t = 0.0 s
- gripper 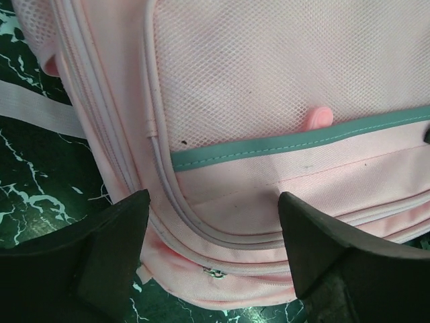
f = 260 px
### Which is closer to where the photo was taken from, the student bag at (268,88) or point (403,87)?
student bag at (268,88)

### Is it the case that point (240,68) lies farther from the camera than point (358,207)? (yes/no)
No.

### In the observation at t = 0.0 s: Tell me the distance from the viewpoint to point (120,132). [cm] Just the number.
13.8

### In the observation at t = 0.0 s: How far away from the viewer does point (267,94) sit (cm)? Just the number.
13.6

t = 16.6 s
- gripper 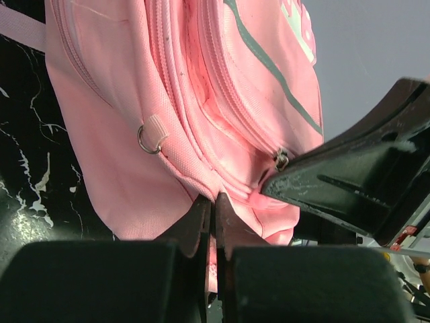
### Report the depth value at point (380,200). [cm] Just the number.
16.8

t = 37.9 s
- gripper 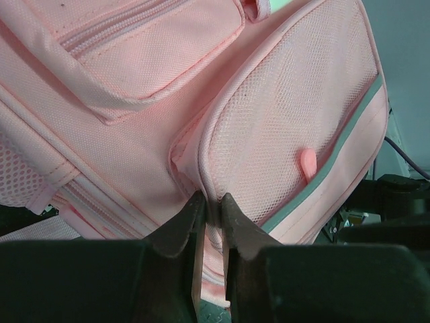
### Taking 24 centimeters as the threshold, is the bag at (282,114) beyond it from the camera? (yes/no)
No.

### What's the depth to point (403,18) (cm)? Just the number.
51.3

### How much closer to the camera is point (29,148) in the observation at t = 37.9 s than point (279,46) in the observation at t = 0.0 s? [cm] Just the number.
2.8

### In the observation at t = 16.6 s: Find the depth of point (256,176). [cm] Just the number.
16.8

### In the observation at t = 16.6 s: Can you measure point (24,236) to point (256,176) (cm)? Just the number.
19.5

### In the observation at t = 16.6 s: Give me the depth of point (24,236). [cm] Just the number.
21.2

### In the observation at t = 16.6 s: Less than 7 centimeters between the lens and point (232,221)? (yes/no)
No.

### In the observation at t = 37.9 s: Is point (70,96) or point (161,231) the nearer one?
point (161,231)

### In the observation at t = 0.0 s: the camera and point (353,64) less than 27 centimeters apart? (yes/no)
Yes.

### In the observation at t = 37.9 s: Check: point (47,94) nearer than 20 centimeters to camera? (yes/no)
Yes.

